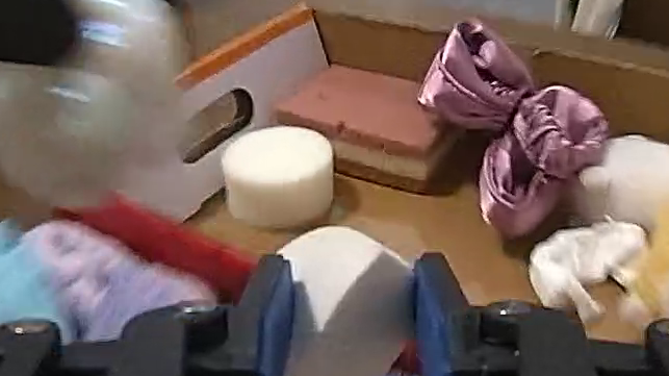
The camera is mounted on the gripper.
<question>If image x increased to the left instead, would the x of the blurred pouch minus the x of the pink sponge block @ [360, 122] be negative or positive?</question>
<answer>Positive.</answer>
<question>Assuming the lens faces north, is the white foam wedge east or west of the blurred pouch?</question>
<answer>East.</answer>
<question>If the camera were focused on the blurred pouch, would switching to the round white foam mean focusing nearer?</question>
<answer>No.</answer>
